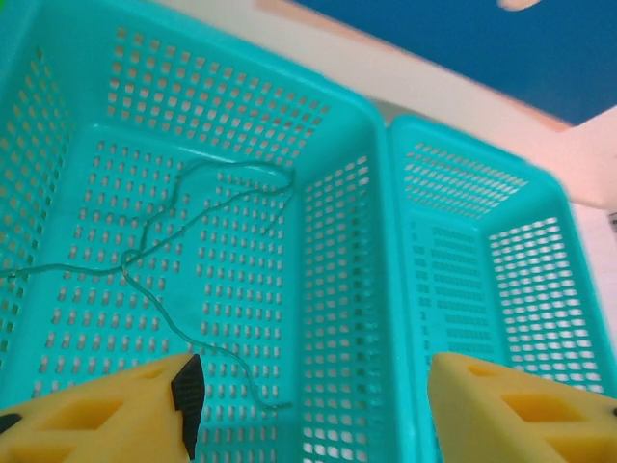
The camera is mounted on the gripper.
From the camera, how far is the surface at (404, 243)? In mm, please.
roughly 283 mm
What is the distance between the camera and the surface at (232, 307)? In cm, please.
roughly 30.8 cm
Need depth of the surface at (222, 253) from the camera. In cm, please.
roughly 32.2 cm
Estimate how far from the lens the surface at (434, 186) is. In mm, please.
roughly 419 mm
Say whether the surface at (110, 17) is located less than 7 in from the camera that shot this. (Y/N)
N
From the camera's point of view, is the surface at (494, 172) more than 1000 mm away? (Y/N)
N
